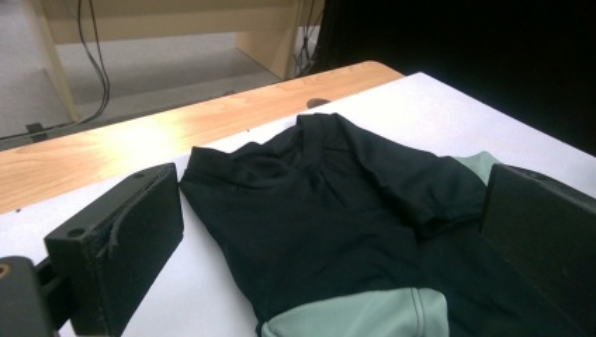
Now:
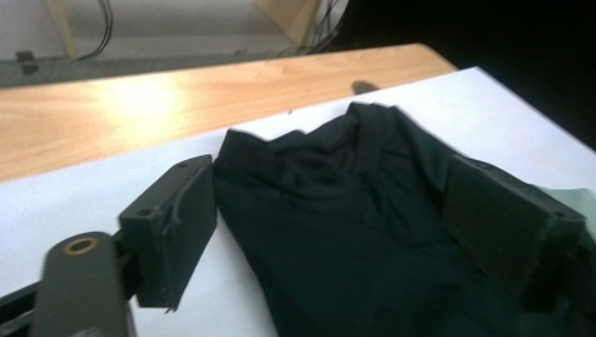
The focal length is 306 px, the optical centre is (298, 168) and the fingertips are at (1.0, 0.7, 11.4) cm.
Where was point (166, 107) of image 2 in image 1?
[153, 140]
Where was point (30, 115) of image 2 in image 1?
[46, 160]
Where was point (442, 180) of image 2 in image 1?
[373, 163]
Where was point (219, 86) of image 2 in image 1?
[193, 119]
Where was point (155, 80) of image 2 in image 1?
[141, 122]
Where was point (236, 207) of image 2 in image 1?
[200, 197]
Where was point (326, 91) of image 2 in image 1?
[284, 111]
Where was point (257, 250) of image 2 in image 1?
[214, 222]
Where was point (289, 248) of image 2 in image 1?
[238, 218]
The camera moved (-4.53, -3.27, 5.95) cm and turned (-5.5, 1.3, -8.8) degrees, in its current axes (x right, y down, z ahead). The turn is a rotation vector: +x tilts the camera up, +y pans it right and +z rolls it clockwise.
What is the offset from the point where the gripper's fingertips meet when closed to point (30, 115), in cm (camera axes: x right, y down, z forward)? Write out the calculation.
Match in image 1: (46, 160)
Lens distortion: small
Without the rotation = (46, 160) rotated by (5.5, -1.3, 8.8) degrees = (37, 90)
Parallax in y = 90 - 115 = -25 px
Pixels from centre = 90 - 168 = -78 px
Depth = (focal length · move down - pixels from centre · move ahead) / parallax = (306 · (-3.27) - (-78) · 5.95) / (-25) = (-1000.62 - (-464.1)) / (-25) = -536.52 / (-25) = 21.5 cm
Right of the camera ≈ -19.0 cm
Down from the camera ≈ -3.7 cm
Offset = (right, down, depth) - fingertips = (-19.0, -3.7, 21.5) - (1.0, 0.7, 11.4) = (-20.0, -4.4, 10.1) cm
Between the fingers? no
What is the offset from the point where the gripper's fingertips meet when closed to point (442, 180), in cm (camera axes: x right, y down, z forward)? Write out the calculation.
Match in image 1: (373, 163)
Lens distortion: small
Without the rotation = (373, 163) rotated by (5.5, -1.3, 8.8) degrees = (368, 145)
Parallax in x = 368 - 442 = -74 px
Pixels from centre = 368 - 298 = 70 px
Depth = (focal length · move right - pixels from centre · move ahead) / parallax = (306 · (-4.53) - 70 · 5.95) / (-74) = (-1386.18 - 416.5) / (-74) = -1802.68 / (-74) = 24.4 cm
Right of the camera = (x - centre x) · depth / focal length = (442 - 298) · 24.4 / 306 = 11.5 cm
Down from the camera = (y - centre y) · depth / focal length = (180 - 168) · 24.4 / 306 = 1.0 cm
Offset = (right, down, depth) - fingertips = (11.5, 1.0, 24.4) - (1.0, 0.7, 11.4) = (10.5, 0.3, 13.0) cm
Between the fingers? no
